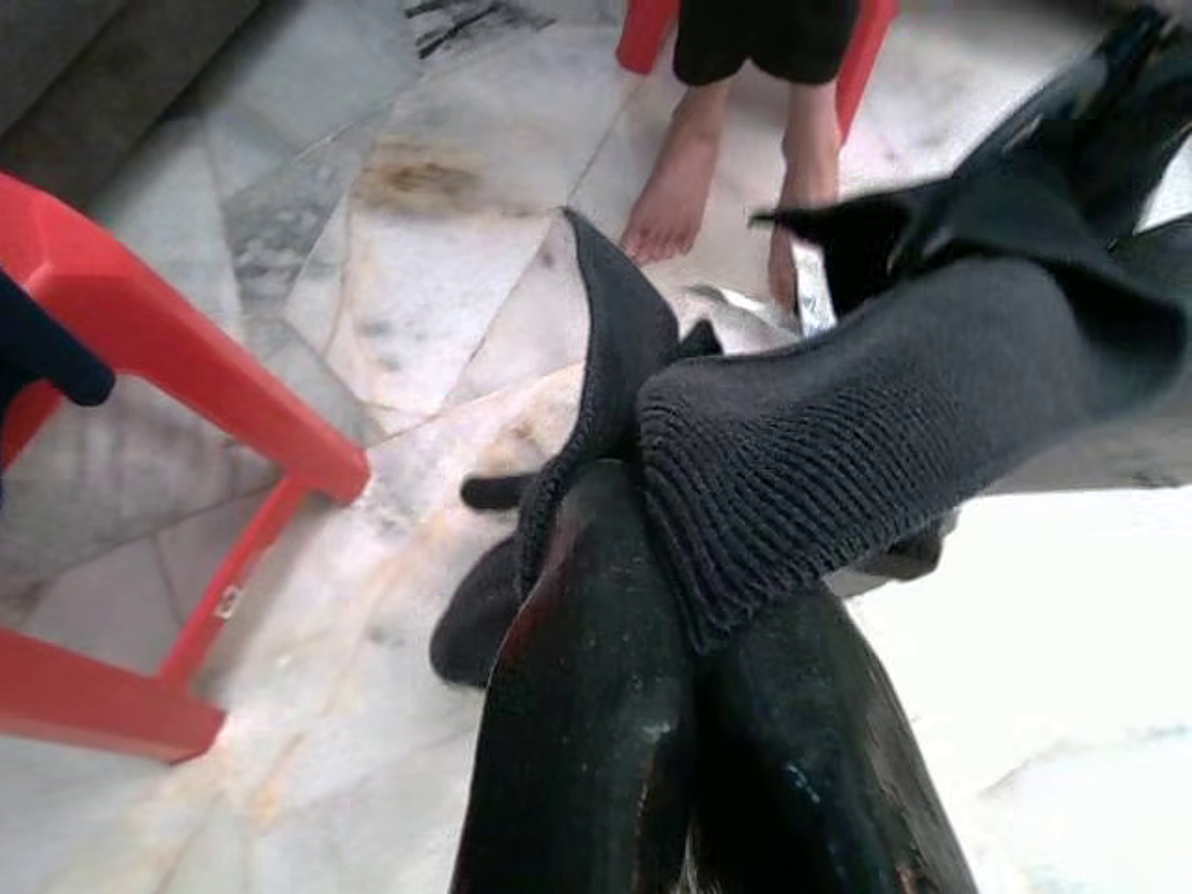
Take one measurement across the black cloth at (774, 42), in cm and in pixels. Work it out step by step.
True size ≈ 16.9 cm
Opposite edges: (677, 42), (848, 42)
Apparent size = 848 - 677 = 171 px
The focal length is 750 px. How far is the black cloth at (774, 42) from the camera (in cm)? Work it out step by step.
Distance = focal length * true size / apparent size = 750 * 16.9 / 171 = 74.1 cm
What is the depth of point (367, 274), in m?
0.837
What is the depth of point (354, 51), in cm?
93.8
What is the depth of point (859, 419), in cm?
7.1
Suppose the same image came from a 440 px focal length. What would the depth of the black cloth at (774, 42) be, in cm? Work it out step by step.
Distance = focal length * true size / apparent size = 440 * 16.9 / 171 = 43.5 cm
